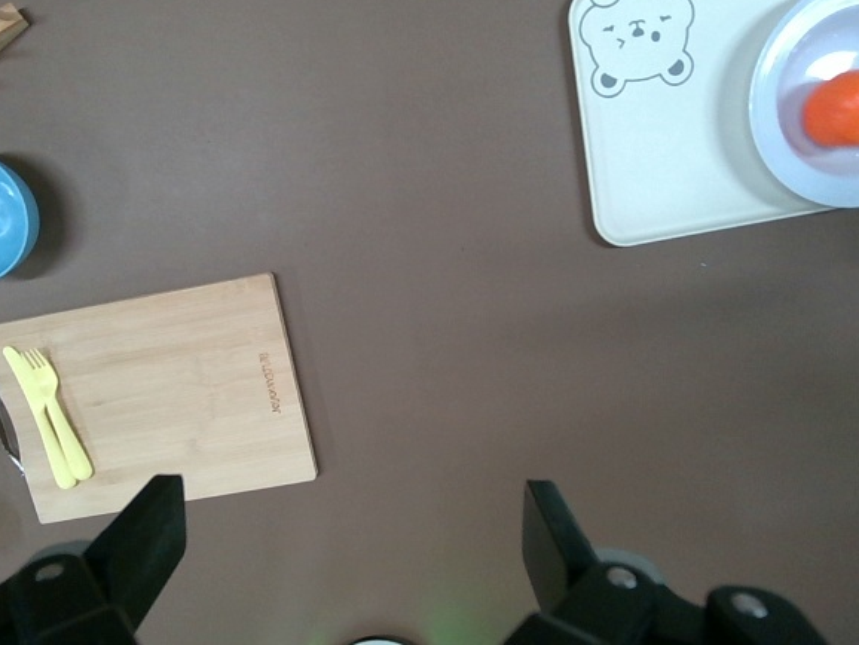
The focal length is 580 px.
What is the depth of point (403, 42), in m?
0.583
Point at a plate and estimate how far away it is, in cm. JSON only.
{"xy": [813, 43], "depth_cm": 57.9}
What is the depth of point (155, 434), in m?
0.642
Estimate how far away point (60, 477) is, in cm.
64.4
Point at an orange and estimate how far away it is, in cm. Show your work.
Location: (834, 106)
Opposite edges: (832, 79), (832, 146)
Size in pixels = 146 - 79 = 67 px
Physical size ≈ 6.4 cm
Distance = focal length * physical size / size in pixels = 580 * 6.4 / 67 = 55.4 cm
